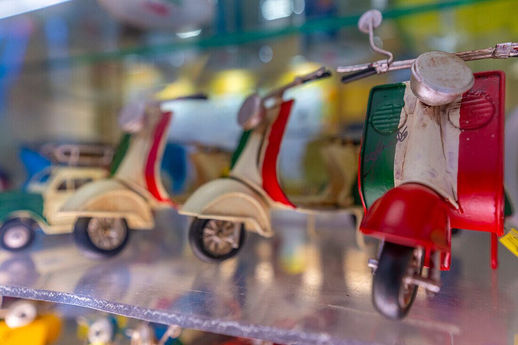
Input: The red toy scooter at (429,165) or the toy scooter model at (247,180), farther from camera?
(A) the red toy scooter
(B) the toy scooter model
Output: B
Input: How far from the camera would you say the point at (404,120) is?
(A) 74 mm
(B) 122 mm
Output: B
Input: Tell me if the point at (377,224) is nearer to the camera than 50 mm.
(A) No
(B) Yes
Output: A
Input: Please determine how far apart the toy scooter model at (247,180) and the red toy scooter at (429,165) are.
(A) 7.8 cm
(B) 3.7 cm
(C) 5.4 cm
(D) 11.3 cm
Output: A
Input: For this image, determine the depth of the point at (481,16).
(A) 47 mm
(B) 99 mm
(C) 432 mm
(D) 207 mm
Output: D
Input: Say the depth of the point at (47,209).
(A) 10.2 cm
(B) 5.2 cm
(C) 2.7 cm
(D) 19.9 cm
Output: D
